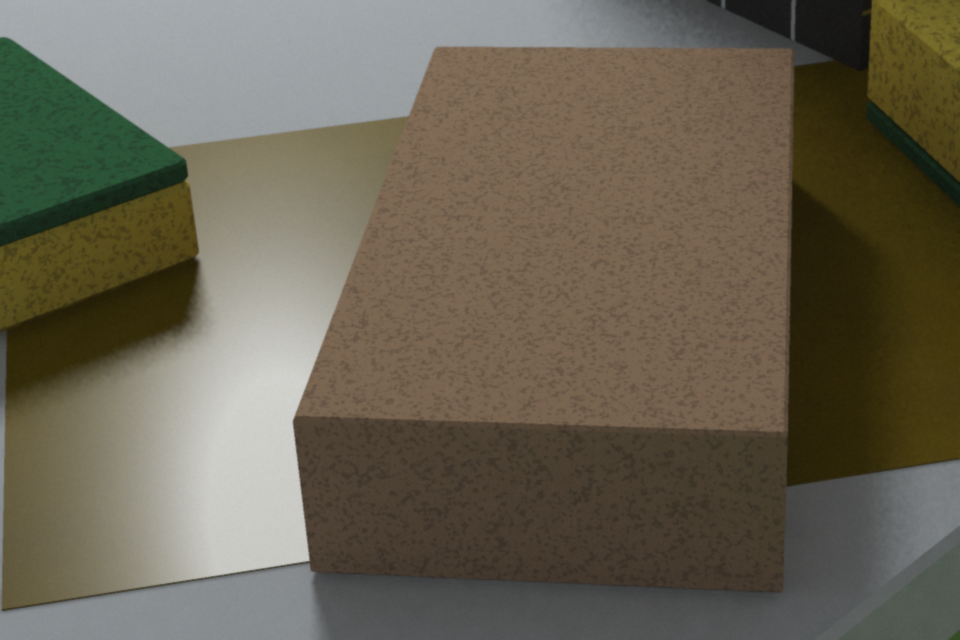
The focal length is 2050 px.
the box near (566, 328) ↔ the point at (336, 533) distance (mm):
65
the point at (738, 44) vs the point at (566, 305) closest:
point at (566, 305)
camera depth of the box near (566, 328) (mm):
434
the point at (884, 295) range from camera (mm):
515
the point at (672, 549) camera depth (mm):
414
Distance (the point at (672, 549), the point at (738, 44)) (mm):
277
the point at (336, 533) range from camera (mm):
424
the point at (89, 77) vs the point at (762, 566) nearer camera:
point at (762, 566)
